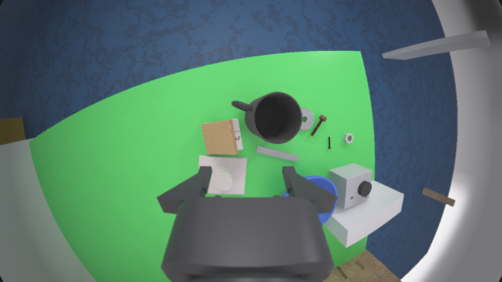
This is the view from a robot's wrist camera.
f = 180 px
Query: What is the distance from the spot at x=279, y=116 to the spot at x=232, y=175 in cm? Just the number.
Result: 16.9
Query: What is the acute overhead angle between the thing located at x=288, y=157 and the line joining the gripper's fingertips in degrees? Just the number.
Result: 15
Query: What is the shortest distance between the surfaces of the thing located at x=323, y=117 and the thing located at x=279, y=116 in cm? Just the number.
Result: 7.3
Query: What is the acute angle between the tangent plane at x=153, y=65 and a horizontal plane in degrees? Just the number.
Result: 0
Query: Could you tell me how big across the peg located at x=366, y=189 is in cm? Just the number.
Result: 4.0
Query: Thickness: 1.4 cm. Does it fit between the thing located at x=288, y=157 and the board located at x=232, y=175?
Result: yes
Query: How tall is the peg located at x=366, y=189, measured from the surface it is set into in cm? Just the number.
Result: 1.5
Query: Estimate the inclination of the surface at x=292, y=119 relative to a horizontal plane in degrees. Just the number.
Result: 90
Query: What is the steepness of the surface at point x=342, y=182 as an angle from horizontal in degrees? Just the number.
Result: 89
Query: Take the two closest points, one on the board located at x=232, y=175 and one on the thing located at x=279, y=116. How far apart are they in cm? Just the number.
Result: 5.4
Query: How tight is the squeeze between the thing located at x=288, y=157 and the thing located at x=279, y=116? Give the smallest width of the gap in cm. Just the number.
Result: 2.0
